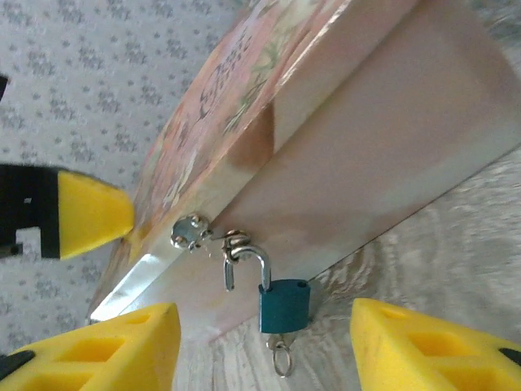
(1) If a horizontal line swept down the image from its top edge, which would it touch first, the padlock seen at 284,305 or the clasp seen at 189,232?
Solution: The clasp
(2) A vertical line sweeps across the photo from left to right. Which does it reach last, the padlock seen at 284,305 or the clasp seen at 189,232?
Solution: The padlock
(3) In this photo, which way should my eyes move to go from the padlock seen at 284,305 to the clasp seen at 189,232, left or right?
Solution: Left
